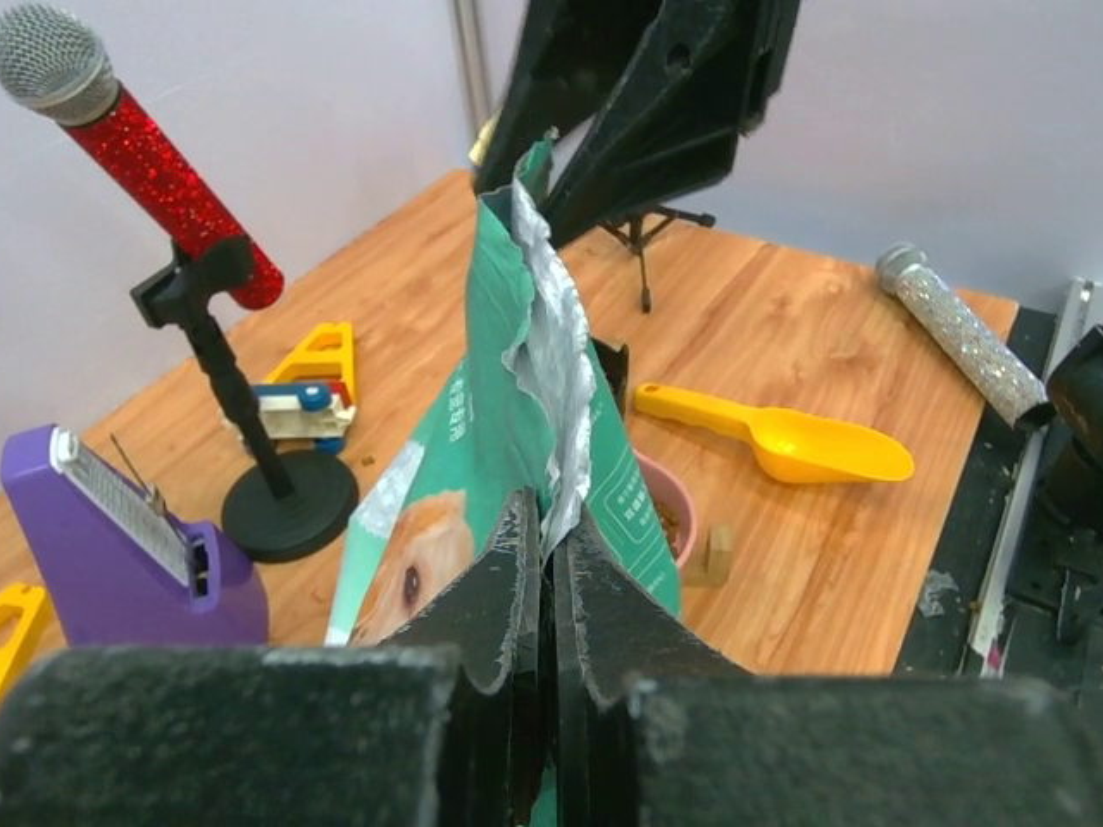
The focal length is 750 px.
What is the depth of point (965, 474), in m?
0.602
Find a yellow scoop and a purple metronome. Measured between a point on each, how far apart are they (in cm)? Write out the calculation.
Yellow scoop: at (814, 448), depth ≈ 55.3 cm
Purple metronome: at (149, 578), depth ≈ 44.3 cm
Gap across the image ≈ 44.1 cm
Depth gap = 55.3 - 44.3 = 11.0 cm
Total distance = √(gap across the image² + depth gap²) = √(44.1² + 11.0²) = 45.5 cm
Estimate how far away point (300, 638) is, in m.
0.526
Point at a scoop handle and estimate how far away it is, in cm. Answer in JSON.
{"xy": [673, 404], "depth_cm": 62.5}
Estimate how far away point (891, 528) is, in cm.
55.3
